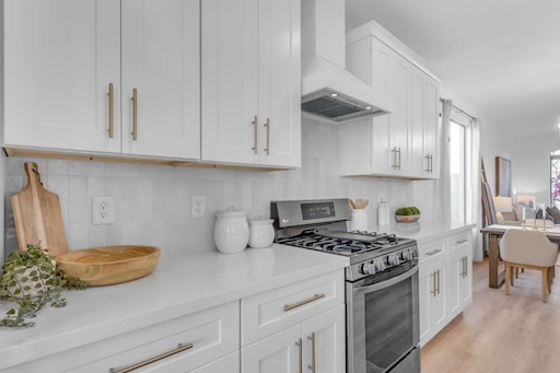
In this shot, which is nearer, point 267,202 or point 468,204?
point 267,202

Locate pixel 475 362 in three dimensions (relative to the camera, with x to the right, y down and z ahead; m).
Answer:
(1.39, 1.25, 2.01)

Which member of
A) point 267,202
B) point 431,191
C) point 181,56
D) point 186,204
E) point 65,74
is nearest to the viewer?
point 65,74

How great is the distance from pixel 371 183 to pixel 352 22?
143 cm

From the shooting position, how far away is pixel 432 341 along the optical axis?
90.8 inches

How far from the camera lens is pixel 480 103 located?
474cm

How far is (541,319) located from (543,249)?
31.0 inches

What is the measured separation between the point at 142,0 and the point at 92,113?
48cm

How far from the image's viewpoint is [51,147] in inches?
38.2

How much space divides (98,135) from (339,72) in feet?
4.57

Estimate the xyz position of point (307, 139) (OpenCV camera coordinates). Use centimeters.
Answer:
(21, -35, 220)

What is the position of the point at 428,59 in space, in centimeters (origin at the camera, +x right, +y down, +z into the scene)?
(165, -141, 322)

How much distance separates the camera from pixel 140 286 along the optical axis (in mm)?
1059

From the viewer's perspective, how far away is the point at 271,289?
113 centimetres

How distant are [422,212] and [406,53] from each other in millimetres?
1923

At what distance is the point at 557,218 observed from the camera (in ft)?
18.3

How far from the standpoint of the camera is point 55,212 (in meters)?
1.17

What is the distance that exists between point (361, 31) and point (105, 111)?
75.4 inches

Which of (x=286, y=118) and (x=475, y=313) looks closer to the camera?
(x=286, y=118)

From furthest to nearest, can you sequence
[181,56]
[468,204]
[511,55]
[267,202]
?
[468,204], [511,55], [267,202], [181,56]

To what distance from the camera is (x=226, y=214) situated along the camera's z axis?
1574 mm

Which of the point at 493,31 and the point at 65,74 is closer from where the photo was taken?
the point at 65,74

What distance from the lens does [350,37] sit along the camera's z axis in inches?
90.6
